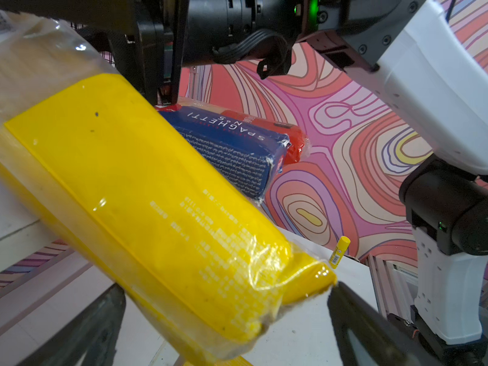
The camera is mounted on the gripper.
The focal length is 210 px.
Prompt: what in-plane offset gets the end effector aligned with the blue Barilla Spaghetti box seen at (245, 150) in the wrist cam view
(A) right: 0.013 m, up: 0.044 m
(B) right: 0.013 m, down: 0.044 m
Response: (A) right: 0.013 m, up: 0.044 m

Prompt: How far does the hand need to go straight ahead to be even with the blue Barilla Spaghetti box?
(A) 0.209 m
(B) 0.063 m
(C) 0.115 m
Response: (B) 0.063 m

